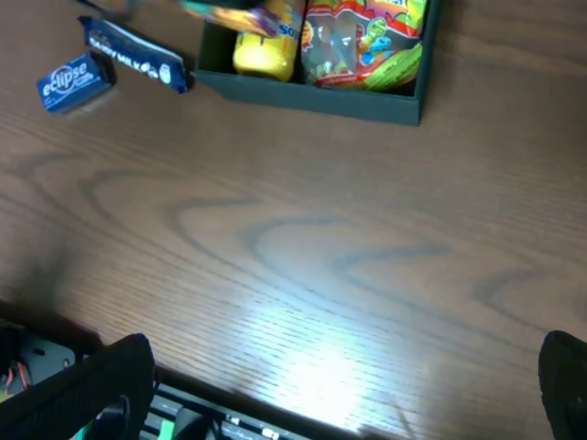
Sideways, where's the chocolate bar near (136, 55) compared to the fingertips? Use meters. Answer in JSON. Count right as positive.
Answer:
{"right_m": -0.22}
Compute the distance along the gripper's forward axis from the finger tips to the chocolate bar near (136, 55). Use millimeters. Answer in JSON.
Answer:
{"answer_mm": 372}
